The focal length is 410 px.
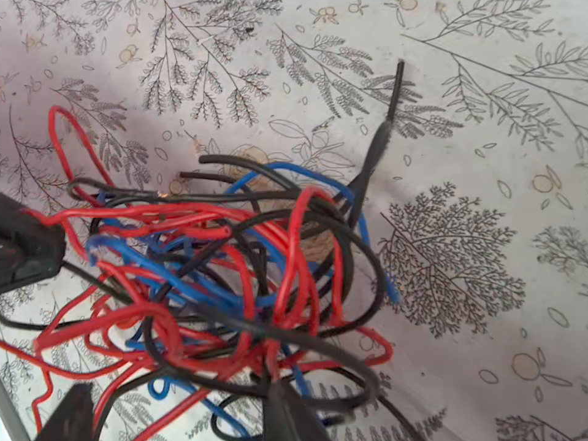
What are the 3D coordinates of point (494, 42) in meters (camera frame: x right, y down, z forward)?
(0.094, -0.084, 0.230)

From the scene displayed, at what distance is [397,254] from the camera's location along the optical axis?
0.212m

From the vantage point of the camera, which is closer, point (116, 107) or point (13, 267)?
point (13, 267)

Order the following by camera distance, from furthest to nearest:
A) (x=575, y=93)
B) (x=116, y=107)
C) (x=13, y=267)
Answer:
(x=116, y=107), (x=575, y=93), (x=13, y=267)

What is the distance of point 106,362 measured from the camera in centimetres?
21.0

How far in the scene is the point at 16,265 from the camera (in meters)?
0.123

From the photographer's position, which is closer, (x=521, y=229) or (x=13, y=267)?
(x=13, y=267)

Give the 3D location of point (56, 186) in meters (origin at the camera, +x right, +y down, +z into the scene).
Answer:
(-0.152, -0.020, 0.236)

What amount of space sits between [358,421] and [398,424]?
0.015m

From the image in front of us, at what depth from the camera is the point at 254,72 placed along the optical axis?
0.239m

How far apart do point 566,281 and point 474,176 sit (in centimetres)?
5.0

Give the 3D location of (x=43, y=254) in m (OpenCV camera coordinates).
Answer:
(-0.086, 0.012, 0.127)

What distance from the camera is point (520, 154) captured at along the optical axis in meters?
0.217

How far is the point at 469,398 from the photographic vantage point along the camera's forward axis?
19.8cm

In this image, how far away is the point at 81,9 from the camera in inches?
10.46

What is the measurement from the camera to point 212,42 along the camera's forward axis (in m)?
0.247

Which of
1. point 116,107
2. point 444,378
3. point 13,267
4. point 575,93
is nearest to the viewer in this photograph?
point 13,267

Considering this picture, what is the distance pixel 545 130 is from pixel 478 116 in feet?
0.085

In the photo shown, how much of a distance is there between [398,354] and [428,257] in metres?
0.042

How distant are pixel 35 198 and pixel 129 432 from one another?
0.468 ft

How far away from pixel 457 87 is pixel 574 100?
4.5 cm

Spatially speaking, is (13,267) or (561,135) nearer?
(13,267)

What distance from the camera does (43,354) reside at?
213 mm
